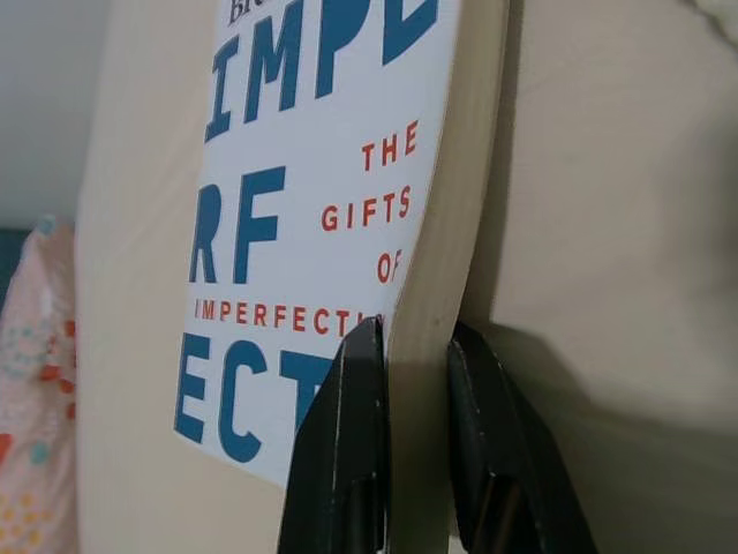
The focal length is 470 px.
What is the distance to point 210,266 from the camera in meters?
0.18

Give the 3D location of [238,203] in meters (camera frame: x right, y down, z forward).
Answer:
(-0.047, -0.024, 0.167)

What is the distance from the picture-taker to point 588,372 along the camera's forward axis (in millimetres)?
89

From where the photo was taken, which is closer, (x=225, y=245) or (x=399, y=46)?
(x=399, y=46)

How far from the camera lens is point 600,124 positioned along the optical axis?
0.294 feet

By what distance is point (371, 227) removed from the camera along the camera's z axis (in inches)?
4.48

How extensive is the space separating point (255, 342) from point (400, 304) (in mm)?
78

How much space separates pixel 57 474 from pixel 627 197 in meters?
0.94

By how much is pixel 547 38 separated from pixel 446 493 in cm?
9.3

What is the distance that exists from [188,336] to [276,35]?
119 millimetres

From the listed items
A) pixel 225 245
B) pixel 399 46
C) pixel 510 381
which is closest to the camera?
pixel 510 381

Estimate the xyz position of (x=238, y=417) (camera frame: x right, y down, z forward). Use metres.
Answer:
(-0.043, 0.048, 0.151)

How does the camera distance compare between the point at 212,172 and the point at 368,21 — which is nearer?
the point at 368,21

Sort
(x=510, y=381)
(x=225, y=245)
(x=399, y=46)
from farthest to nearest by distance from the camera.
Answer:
(x=225, y=245) > (x=399, y=46) > (x=510, y=381)

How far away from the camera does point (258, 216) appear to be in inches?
6.12

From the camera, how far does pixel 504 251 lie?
0.10 meters

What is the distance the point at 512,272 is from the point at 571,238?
13 mm

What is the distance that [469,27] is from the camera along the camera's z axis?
0.09 m

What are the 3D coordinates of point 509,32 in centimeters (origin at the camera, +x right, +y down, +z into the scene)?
(3.0, -5.2, 10.0)

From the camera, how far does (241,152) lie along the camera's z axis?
16.8cm

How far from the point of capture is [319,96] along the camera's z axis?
0.14 metres

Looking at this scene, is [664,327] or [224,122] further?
[224,122]
